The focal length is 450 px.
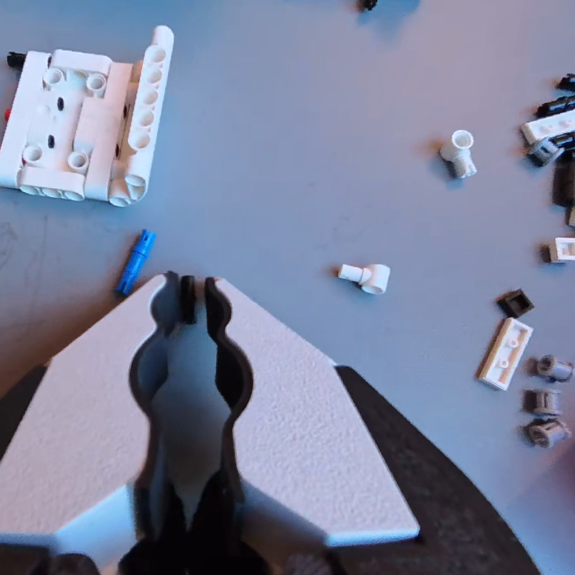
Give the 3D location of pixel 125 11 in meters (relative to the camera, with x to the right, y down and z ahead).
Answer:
(-0.067, -0.110, 0.181)

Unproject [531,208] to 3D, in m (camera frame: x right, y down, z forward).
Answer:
(0.085, -0.026, 0.188)

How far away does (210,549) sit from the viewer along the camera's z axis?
0.421ft

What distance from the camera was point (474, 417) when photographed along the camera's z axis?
0.159 m

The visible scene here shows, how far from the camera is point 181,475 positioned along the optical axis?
0.133m

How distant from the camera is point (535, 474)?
6.19 inches

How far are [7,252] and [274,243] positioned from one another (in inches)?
3.73

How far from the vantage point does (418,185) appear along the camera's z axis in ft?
0.598

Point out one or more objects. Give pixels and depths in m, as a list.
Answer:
- blue pin [135,261]: 0.146 m

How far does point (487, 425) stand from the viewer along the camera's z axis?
15.9 cm

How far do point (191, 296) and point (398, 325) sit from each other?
72 millimetres

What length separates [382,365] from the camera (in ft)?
0.519

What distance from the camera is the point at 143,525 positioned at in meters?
0.067

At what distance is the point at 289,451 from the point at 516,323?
120 mm
